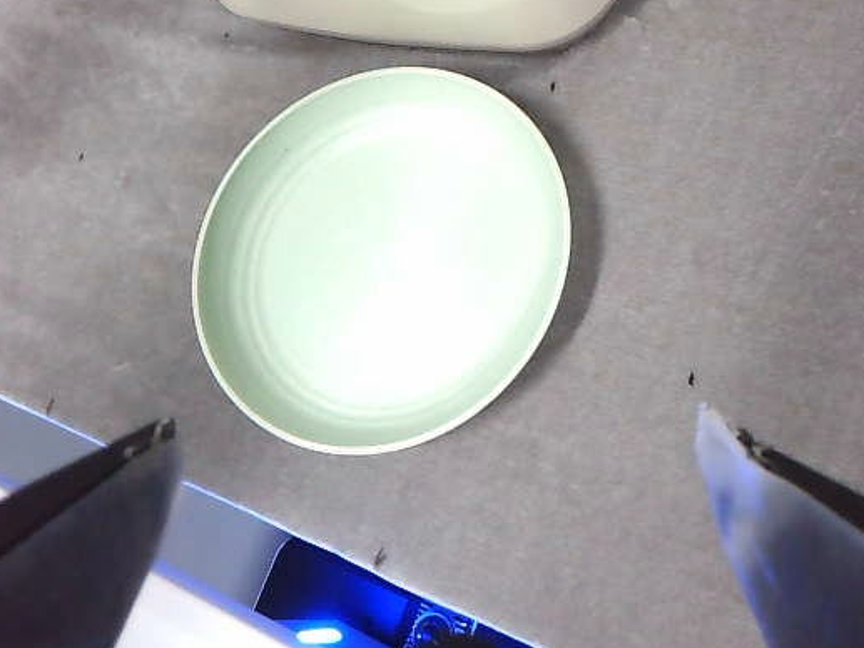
<question>If the gripper were to line up with the point at (383, 254), would it shift left or right?</question>
<answer>Left</answer>
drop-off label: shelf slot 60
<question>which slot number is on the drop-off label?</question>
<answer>The drop-off label says slot 60.</answer>
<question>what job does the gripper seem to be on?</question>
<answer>Possibly picking up or placing tableware.</answer>
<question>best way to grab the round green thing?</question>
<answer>Pinch it by the rim.</answer>
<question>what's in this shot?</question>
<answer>A round pale green dish sits on a grey surface between two gripper fingers, with part of a cream object at the top and blue-lit equipment at the bottom.</answer>
